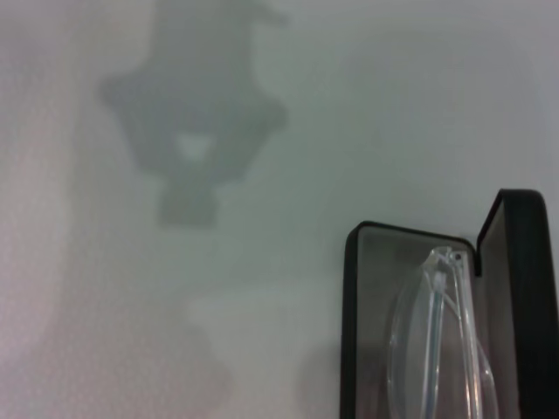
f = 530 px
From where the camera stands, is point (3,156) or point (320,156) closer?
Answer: point (3,156)
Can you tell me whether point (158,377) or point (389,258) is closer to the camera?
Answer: point (158,377)
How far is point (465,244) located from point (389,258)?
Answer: 44 mm
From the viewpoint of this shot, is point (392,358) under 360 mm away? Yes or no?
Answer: yes
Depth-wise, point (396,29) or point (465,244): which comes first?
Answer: point (465,244)
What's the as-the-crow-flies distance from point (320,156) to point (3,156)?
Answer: 149 mm
